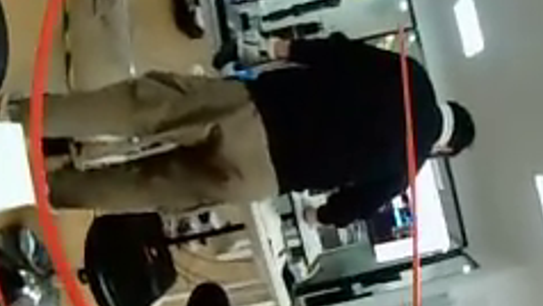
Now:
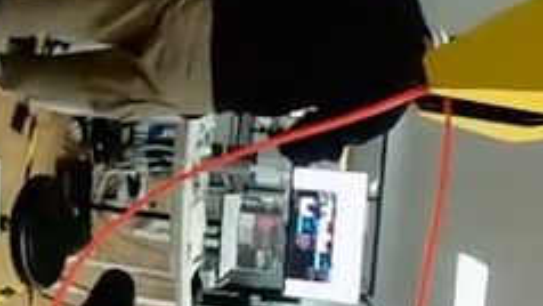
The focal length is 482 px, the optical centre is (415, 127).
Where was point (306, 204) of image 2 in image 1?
hidden
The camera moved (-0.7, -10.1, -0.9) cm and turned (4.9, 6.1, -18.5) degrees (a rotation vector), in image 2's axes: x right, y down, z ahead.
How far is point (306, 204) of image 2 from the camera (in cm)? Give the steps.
In image 1: hidden, so can't triangulate
Depth ≈ 214.8 cm
